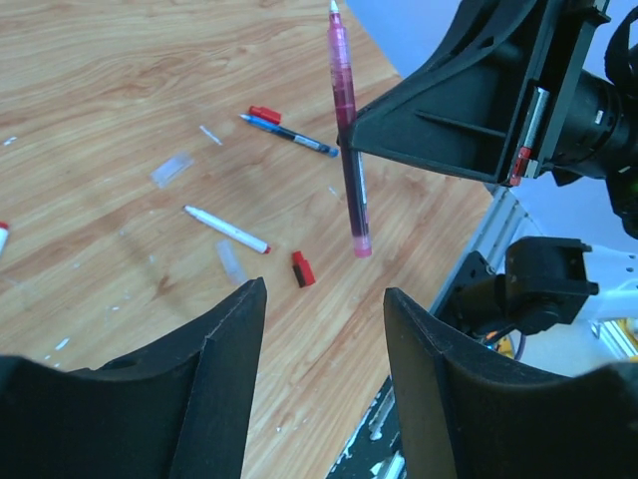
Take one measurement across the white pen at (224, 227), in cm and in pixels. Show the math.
Real span ≈ 8.2 cm
Edge pixels: (185, 206), (269, 251)
Apparent span = sqrt((269 - 185)^2 + (251 - 206)^2) = 95 px
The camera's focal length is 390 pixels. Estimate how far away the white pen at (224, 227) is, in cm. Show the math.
Depth = focal length * real span / apparent span = 390 * 8.2 / 95 = 33.7 cm
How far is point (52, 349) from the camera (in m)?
0.246
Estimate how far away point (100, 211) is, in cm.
29.3
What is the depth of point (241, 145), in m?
0.393
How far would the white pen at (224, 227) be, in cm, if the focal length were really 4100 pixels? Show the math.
Depth = focal length * real span / apparent span = 4100 * 8.2 / 95 = 353.9 cm
